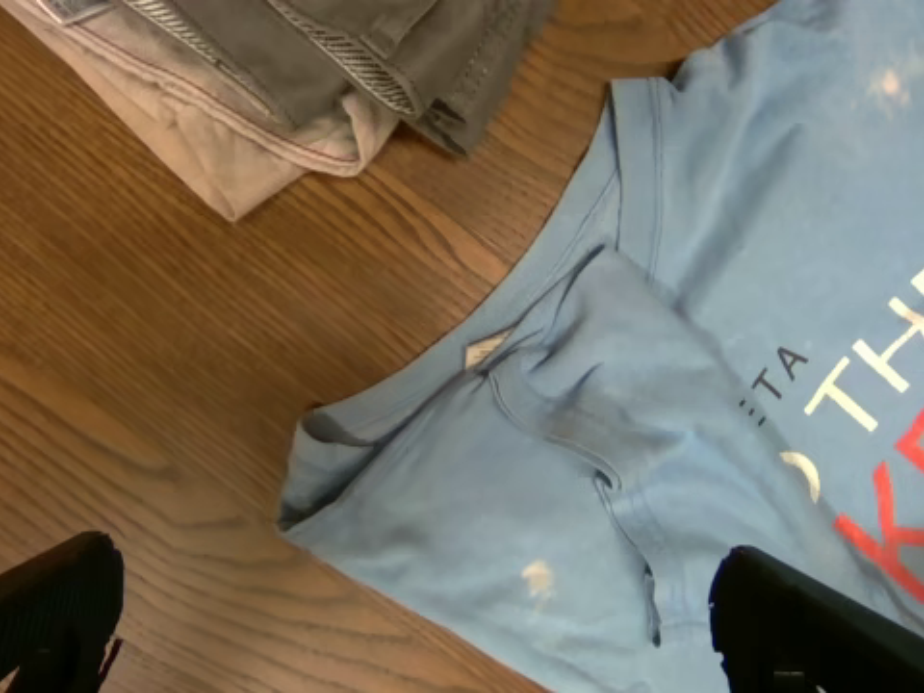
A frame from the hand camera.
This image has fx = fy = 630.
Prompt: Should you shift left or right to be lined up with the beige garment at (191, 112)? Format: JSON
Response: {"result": "left"}

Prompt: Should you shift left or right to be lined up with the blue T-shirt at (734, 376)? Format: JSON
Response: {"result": "right"}

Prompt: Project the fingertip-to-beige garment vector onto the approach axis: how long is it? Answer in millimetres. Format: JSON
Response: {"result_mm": 192}

